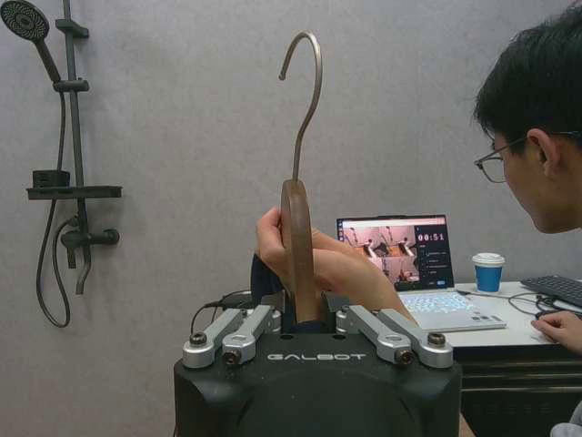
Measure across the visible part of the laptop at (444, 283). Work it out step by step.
Physical size ≈ 41.1 cm
Opposite edges: (381, 216), (486, 328)
Size in the image = √((486 - 381)² + (328 - 216)²) = 154 px
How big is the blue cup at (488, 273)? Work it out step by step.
Physical size ≈ 11.7 cm
Opposite edges: (488, 253), (488, 291)
Size in the image = 291 - 253 = 38 px
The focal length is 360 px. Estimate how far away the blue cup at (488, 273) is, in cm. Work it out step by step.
Depth = focal length × physical size / size in the image = 360 × 11.7 / 38 = 110.8 cm
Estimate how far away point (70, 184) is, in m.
1.25
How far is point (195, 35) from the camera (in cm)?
122.5
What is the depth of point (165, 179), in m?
1.27
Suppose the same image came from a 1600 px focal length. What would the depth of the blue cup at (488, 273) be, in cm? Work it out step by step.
Depth = focal length × physical size / size in the image = 1600 × 11.7 / 38 = 492.6 cm
